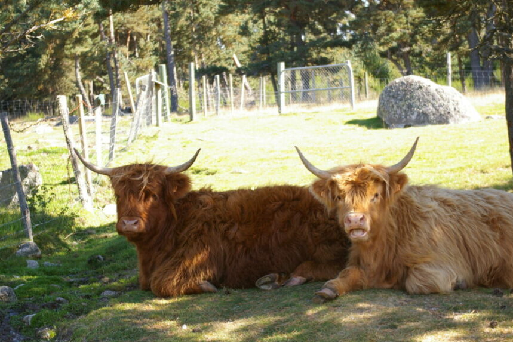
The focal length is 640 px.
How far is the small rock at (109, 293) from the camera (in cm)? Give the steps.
Edges: (100, 294), (118, 293)
Real size ≈ 20.0 cm
Size in the image = √((118 − 100)² + (294 − 293)²) = 18 px
Distance = focal length × real size ÷ size in the image = 640 × 20.0 ÷ 18 = 711.1 cm
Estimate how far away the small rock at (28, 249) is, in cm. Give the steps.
Edges: (16, 252), (41, 252)
Real size ≈ 35.7 cm
Size in the image = 41 − 16 = 25 px
Distance = focal length × real size ÷ size in the image = 640 × 35.7 ÷ 25 = 913.9 cm
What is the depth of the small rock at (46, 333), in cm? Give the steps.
Edges: (37, 333), (56, 333)
Real size ≈ 17.4 cm
Size in the image = 56 − 37 = 19 px
Distance = focal length × real size ÷ size in the image = 640 × 17.4 ÷ 19 = 586.1 cm
